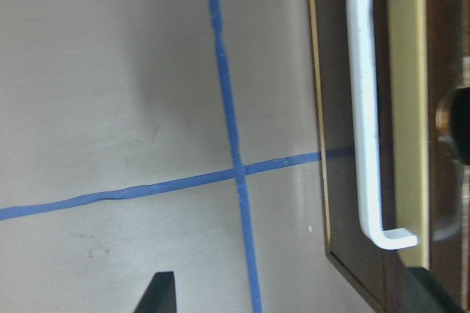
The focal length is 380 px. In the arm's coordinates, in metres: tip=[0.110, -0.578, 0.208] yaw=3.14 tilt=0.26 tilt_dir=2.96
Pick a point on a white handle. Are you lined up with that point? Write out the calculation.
White handle: pixel (361, 36)
Where the gripper would land: (216, 170)
Gap right in the picture: about 0.060 m
Gap up in the picture: about 0.106 m
Picture right, in the arm's axes = (cos(yaw), sin(yaw)) = (cos(3.14), sin(3.14)) = (-1.000, 0.002)
Picture up, in the arm's axes = (-sin(yaw), cos(yaw)) = (-0.002, -1.000)
Move = gap right * picture right + gap up * picture up = 0.060 * (-1.000, 0.002) + 0.106 * (-0.002, -1.000) = (-0.060, -0.106) m
Goal = tip + move = (0.110, -0.578) + (-0.060, -0.106) = (0.050, -0.684) m
Distance to move = sqrt((-0.060)^2 + (-0.106)^2) = 0.122 m
Lined up (within 0.02 m)? 0.122 >= 0.02, so no
